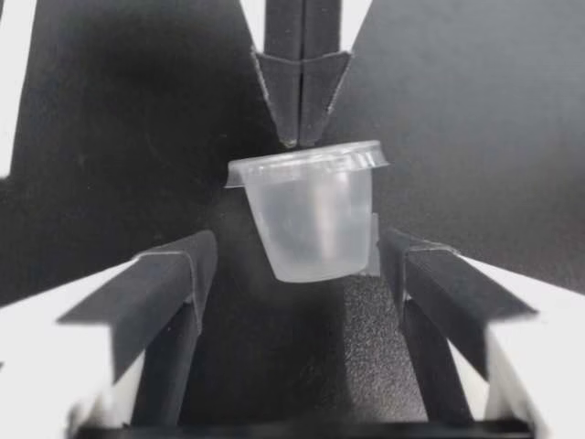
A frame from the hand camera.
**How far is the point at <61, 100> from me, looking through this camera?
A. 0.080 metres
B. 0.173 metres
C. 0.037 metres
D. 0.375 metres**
B

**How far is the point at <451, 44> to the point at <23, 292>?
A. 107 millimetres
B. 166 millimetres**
B

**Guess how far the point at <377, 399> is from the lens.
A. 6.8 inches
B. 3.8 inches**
A

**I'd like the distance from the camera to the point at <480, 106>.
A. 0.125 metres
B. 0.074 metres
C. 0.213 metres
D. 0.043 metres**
C

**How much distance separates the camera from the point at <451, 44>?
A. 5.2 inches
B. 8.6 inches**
B

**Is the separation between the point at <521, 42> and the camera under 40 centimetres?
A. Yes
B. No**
A

